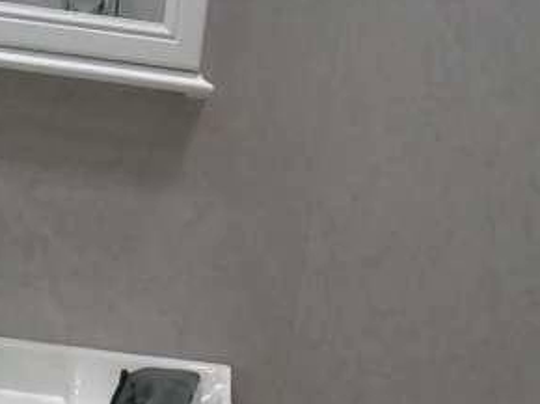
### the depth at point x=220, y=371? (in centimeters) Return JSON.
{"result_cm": 100.4}

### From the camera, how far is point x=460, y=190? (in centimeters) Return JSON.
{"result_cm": 106.6}

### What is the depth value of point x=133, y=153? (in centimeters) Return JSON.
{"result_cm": 98.4}

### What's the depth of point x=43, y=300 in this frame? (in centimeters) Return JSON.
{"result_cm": 98.2}

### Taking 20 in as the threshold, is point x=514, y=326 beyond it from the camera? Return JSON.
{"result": true}

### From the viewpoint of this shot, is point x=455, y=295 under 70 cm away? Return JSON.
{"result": false}

